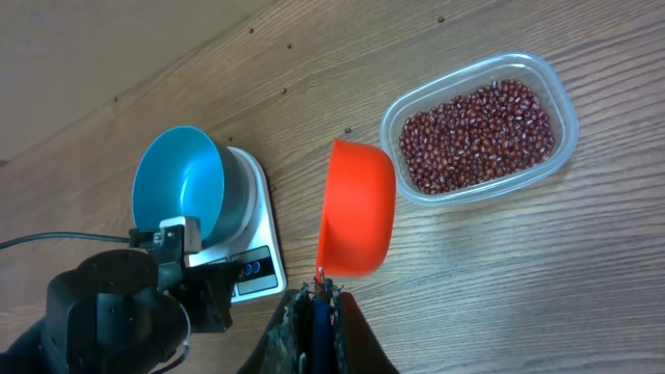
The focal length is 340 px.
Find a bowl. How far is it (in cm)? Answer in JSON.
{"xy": [517, 65], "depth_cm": 29.9}
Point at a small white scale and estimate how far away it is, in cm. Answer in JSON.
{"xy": [250, 248], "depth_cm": 45.2}
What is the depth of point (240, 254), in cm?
45.8
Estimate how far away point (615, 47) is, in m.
0.320
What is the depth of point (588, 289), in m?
0.303
